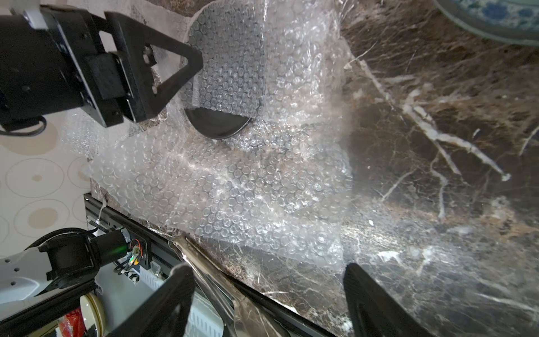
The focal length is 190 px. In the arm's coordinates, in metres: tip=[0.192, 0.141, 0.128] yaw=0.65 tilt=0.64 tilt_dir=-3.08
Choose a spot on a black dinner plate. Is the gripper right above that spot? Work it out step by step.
Black dinner plate: at (217, 124)
Spot straight below the gripper: (331, 206)
Error right in the picture ≈ -0.146 m
Error up in the picture ≈ 0.082 m
Picture right, in the arm's axes = (cos(yaw), sin(yaw)) = (cos(0.65), sin(0.65)) = (0.796, 0.605)
Picture up, in the arm's axes = (-sin(yaw), cos(yaw)) = (-0.605, 0.796)
Move = error right × picture right + error up × picture up = -0.146 × (0.796, 0.605) + 0.082 × (-0.605, 0.796) = (-0.166, -0.023) m
New position = tip + move = (0.192, 0.141) + (-0.166, -0.023) = (0.026, 0.118) m
Distance to move = √((-0.166)² + (-0.023)²) = 0.168 m
Lined up (within 0.02 m)? 0.168 ≥ 0.02, so no
